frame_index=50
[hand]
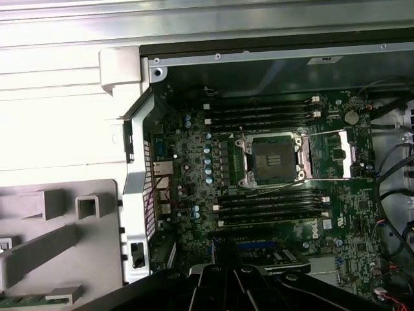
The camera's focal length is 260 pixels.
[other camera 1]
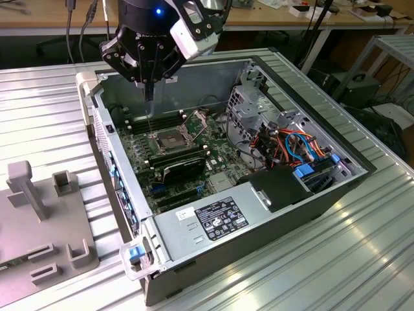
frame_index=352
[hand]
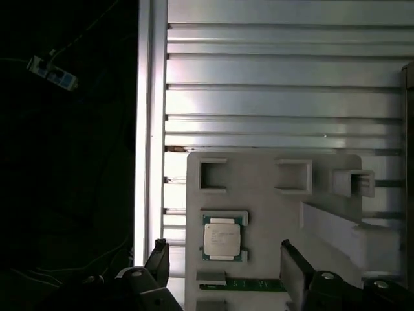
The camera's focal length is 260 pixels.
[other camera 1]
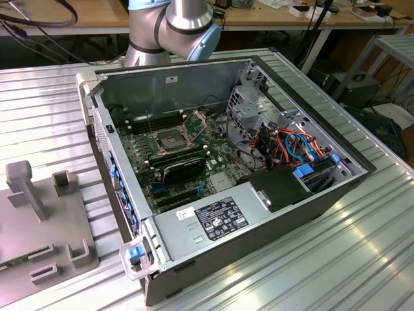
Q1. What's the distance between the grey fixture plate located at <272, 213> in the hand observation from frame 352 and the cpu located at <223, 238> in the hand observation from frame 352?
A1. 6.7 cm

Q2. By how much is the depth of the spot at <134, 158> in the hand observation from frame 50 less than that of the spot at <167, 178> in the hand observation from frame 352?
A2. 10.5 cm

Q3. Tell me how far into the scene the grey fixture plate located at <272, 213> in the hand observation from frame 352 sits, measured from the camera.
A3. 31.3 cm

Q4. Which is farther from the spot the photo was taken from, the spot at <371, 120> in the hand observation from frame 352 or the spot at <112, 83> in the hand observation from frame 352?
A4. The spot at <112, 83> in the hand observation from frame 352

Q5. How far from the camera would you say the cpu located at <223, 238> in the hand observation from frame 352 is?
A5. 30.1 cm

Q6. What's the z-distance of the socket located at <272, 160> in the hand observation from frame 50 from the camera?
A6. 35.1 cm

